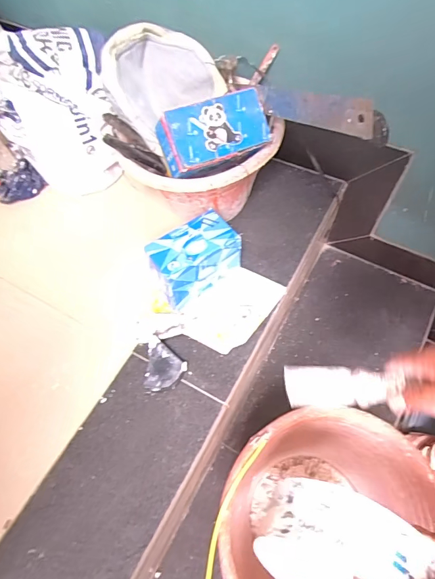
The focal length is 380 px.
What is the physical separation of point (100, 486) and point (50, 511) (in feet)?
0.208

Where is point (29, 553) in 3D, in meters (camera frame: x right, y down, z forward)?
(-0.224, 0.313, 0.449)

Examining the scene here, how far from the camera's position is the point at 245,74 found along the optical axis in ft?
2.130

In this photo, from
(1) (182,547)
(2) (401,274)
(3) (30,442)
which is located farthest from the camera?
(2) (401,274)

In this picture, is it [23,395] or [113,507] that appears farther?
[23,395]

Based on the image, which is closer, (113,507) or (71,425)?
(113,507)

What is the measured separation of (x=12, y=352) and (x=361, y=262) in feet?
2.389

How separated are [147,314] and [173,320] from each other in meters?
0.044

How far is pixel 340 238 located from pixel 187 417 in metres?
0.553

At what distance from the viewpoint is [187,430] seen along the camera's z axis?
51.6cm

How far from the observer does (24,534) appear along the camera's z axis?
0.459m

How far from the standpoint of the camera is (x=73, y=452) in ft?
1.657

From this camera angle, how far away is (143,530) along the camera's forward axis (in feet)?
1.503

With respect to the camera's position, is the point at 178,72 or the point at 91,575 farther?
the point at 178,72

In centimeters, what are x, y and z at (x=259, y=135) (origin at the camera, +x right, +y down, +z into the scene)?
(5.8, -21.3, 52.2)

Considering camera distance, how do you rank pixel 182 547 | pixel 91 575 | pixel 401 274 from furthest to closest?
pixel 401 274 → pixel 182 547 → pixel 91 575

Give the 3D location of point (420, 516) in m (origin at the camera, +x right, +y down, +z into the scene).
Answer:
(0.271, 0.303, 0.505)

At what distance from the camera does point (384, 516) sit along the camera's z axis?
34.3cm

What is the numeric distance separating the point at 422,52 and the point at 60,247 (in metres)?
0.640

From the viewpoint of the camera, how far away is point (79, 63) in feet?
2.117

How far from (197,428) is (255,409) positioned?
227 mm

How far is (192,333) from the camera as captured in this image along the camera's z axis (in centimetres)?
58.1

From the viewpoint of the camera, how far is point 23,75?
649mm
